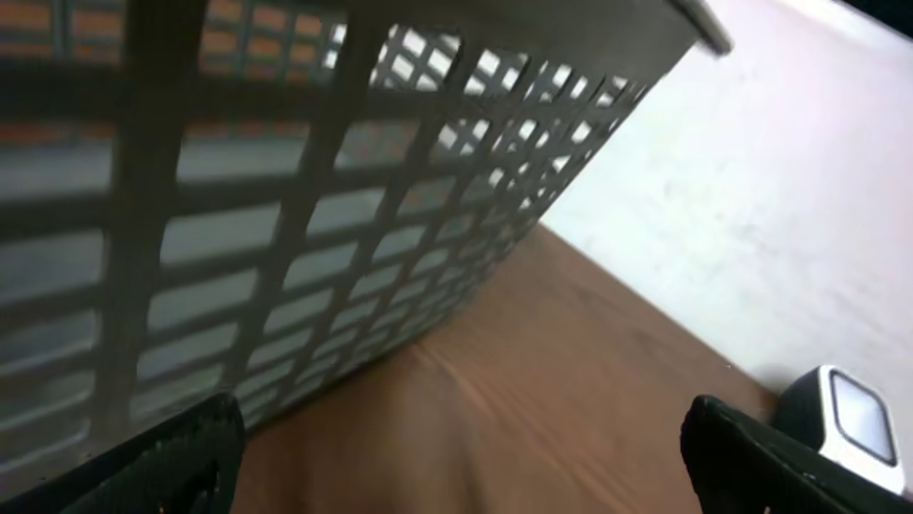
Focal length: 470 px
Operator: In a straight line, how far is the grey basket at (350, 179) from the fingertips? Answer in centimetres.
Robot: 6.6
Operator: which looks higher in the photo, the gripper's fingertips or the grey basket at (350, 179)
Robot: the grey basket at (350, 179)
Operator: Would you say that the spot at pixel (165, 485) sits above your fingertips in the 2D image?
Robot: no
